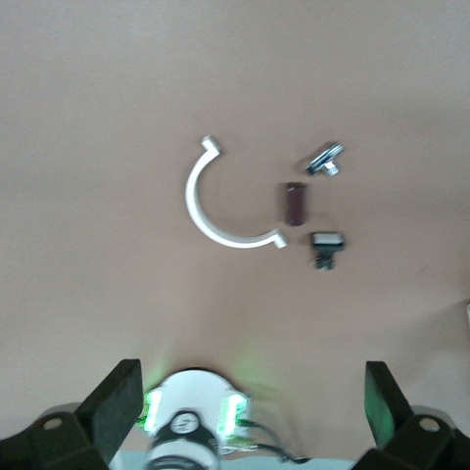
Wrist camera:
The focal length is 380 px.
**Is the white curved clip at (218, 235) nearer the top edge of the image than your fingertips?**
Yes.

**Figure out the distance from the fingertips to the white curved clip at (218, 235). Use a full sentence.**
The gap between the jaw tips and the white curved clip at (218, 235) is about 43.9 cm.

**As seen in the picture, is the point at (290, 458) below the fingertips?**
Yes.

